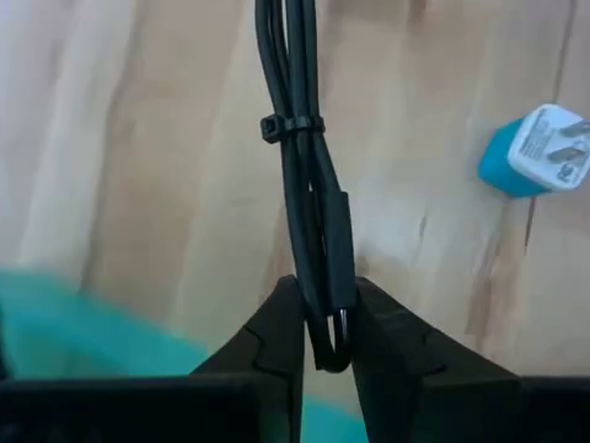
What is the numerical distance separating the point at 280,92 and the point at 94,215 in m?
0.13

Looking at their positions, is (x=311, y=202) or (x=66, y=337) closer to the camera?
(x=311, y=202)

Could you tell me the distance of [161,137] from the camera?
18.1cm

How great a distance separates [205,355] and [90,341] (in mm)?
50

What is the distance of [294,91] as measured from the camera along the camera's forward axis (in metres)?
0.09

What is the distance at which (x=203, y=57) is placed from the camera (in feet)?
0.60

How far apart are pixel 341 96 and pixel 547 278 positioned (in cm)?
12.5

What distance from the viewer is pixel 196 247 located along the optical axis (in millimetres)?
179

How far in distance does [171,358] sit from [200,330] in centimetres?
1.7

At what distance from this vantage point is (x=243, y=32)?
183 millimetres

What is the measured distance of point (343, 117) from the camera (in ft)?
0.60

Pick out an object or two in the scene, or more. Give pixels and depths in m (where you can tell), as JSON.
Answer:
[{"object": "cable", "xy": [299, 147]}, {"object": "blue plug", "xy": [538, 150], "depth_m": 0.155}]

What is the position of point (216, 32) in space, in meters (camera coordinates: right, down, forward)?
(-0.036, -0.087, 0.183)

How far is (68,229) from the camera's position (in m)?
0.18

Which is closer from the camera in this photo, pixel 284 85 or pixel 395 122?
pixel 284 85

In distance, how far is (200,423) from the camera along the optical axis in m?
0.04

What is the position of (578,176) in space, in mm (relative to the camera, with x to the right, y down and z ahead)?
(108, -17, 152)
